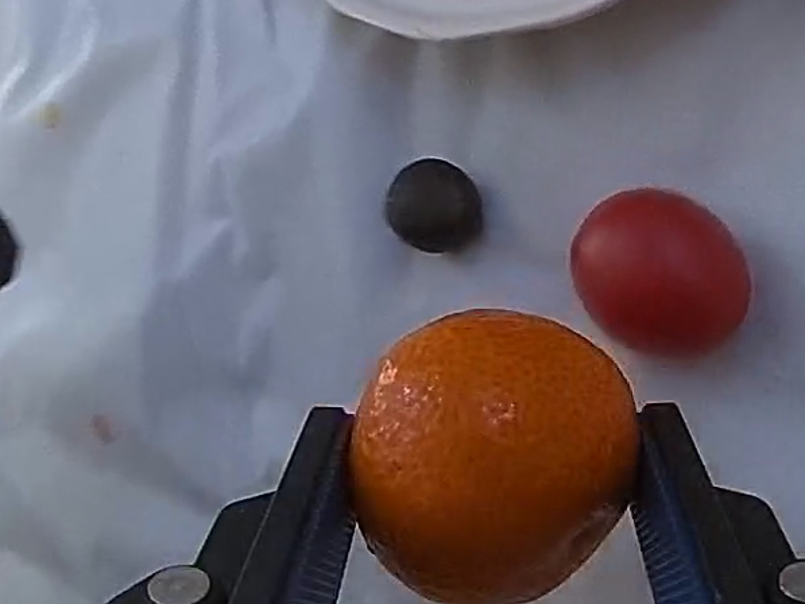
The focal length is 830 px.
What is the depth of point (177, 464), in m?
0.226
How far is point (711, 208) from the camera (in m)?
0.165
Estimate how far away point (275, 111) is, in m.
0.230
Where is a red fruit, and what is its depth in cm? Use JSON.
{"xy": [658, 267], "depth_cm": 15.1}
